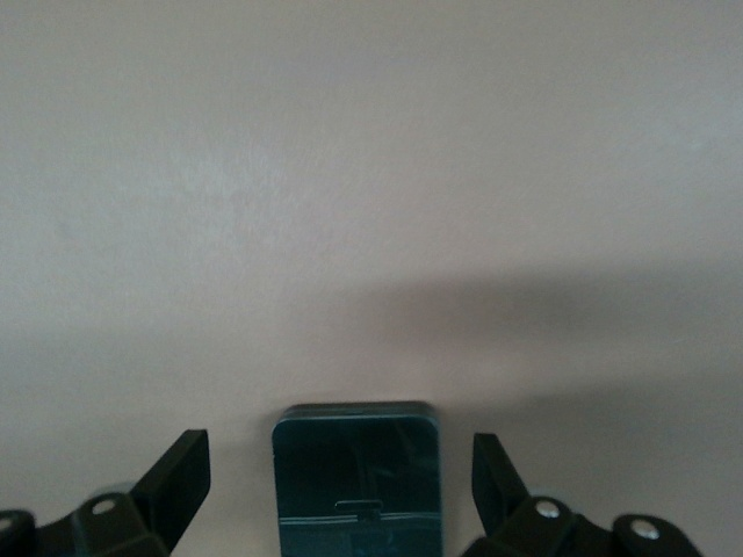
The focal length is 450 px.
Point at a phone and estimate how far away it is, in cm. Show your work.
Pixel: (356, 472)
Edge pixels: (275, 482), (438, 478)
Span in pixels = √((438 - 275)² + (482 - 478)²) = 163 px
Physical span ≈ 7.0 cm
Depth = focal length · physical span / span in pixels = 450 · 7.0 / 163 = 19.3 cm
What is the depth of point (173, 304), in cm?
20.6
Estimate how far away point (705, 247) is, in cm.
18.9
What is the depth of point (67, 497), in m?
0.216
